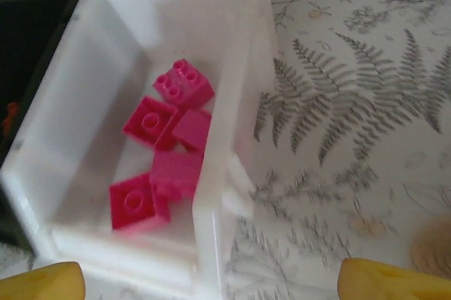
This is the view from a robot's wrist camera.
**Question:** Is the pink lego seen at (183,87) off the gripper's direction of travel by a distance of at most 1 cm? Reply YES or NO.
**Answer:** NO

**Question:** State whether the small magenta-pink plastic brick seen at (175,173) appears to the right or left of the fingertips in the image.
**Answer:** left

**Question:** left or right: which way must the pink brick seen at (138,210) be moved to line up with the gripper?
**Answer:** right

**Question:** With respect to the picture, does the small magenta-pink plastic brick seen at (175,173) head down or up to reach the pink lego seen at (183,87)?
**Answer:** up

